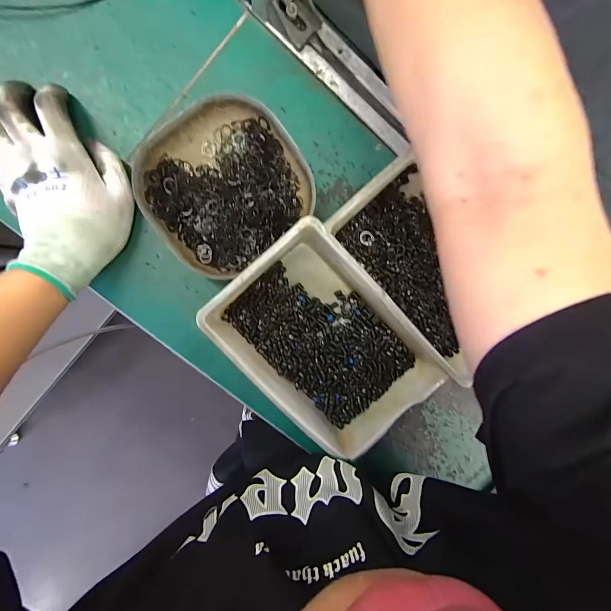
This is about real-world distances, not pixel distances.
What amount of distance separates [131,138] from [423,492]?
1.312ft

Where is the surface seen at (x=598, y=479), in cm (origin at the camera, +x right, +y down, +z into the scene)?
(12.4, 7.4, 14.2)

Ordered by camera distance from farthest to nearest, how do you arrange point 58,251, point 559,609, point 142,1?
point 142,1
point 58,251
point 559,609

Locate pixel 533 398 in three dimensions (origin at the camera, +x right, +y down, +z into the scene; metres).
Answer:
(0.109, 0.045, 0.160)

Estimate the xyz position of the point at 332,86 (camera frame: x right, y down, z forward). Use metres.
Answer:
(0.026, -0.214, 0.329)

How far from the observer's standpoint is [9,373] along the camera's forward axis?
27.0cm

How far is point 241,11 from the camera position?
1.034ft

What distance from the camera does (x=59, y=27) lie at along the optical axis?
30.2cm

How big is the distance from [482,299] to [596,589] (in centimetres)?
13.0

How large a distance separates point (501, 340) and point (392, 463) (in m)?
0.257

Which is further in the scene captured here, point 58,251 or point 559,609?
point 58,251

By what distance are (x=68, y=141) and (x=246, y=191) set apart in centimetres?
14.9

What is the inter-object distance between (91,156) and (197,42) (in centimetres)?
14.6

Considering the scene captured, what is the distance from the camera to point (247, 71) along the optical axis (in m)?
0.323

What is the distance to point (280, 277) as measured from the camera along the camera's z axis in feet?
1.119

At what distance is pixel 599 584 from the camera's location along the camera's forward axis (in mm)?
136

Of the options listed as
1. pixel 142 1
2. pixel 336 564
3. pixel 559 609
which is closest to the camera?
pixel 559 609

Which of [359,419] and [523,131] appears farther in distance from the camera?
[359,419]

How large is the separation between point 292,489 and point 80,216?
0.985ft

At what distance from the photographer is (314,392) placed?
35.8 centimetres

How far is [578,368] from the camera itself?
0.495 ft

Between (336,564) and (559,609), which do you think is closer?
(559,609)

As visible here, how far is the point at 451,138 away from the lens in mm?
194
